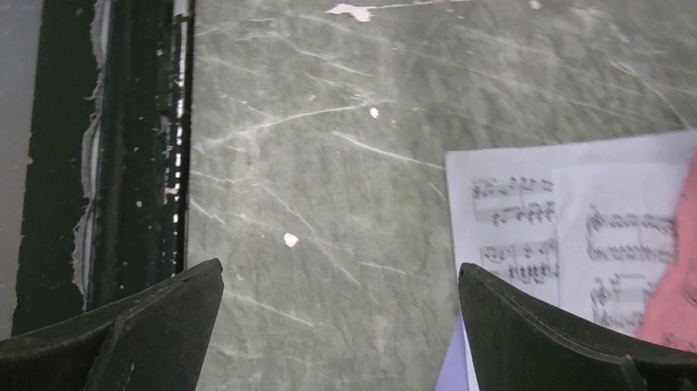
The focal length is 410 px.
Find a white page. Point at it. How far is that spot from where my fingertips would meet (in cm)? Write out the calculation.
Where the fingertips would meet: pixel (337, 273), depth ≈ 14.9 cm
White page: pixel (617, 198), depth ≈ 25.7 cm
Ahead = object depth - fingertip depth = 25.7 - 14.9 = 10.8 cm
Right of the fingertips ≈ 17.5 cm
Down from the fingertips ≈ -3.4 cm
Total distance = √(ahead² + right² + down²) = √(10.8² + 17.5² + (-3.4)²) = 20.8 cm
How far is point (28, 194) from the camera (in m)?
0.29
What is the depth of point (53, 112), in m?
0.30
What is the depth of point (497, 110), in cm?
28.1
